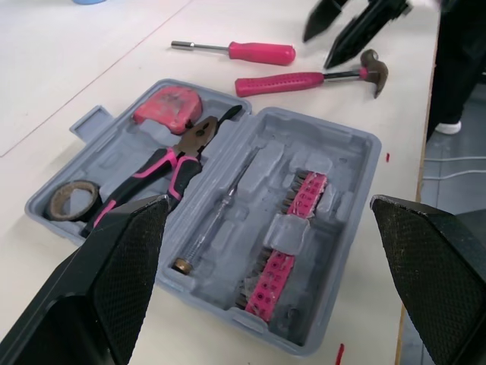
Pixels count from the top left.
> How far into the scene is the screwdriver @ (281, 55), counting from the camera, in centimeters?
37.8cm
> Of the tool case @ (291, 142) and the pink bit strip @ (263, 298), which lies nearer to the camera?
the pink bit strip
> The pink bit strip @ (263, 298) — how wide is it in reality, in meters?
0.017m
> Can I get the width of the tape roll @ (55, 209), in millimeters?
44mm
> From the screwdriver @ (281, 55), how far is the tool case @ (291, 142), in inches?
6.0in
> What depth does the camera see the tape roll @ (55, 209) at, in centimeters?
24.8cm
